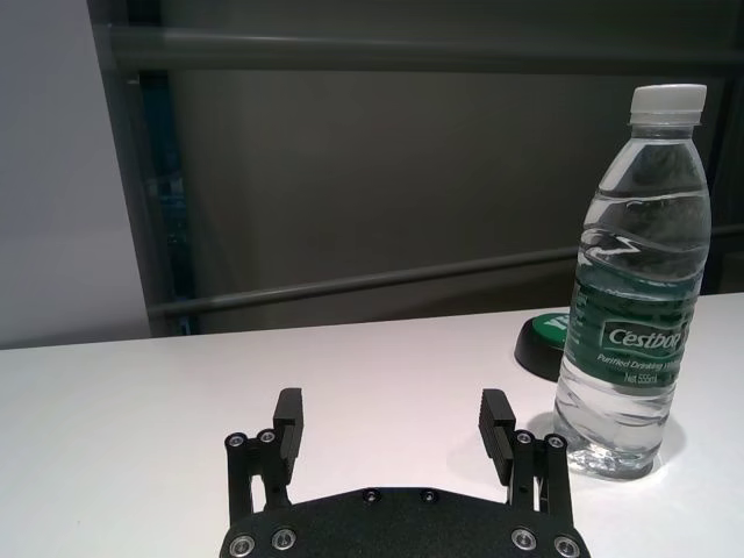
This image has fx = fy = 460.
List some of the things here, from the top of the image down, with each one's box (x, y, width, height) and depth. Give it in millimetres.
1. clear plastic water bottle: [555, 85, 155, 394]; 230 mm
2. green and black button: [515, 313, 53, 68]; 394 mm

